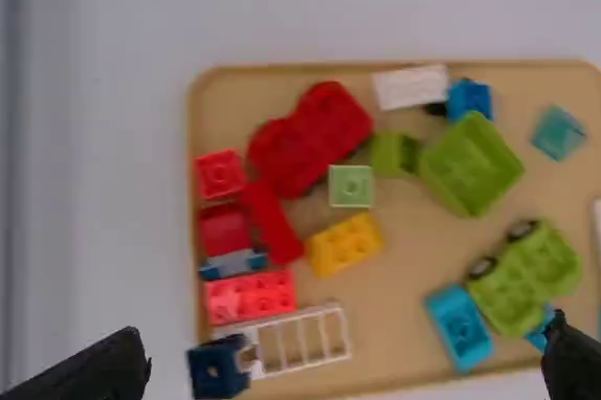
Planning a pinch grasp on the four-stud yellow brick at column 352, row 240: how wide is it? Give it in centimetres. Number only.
3.3
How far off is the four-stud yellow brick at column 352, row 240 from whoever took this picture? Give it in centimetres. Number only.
31.0
